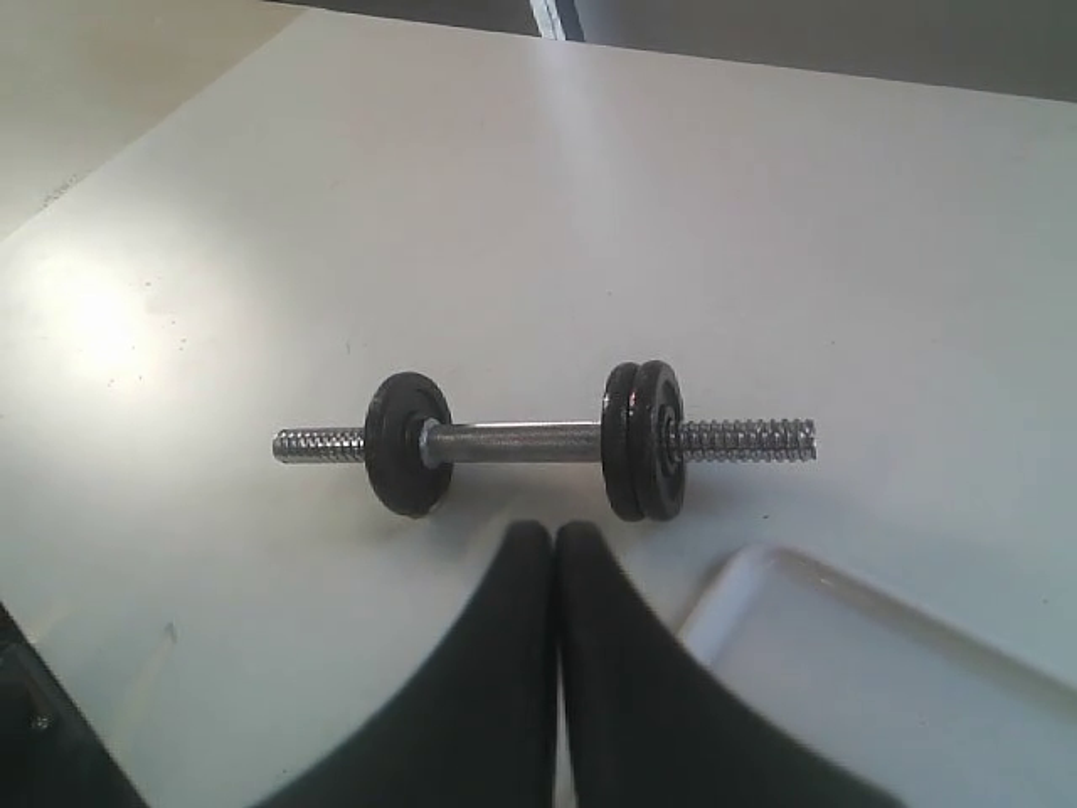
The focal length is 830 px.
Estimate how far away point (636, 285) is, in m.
0.67
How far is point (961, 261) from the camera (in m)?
0.59
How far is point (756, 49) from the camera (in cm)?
86.9
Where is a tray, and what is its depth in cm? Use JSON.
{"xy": [877, 672], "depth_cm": 42.6}
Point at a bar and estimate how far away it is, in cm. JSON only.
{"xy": [515, 441], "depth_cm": 51.1}
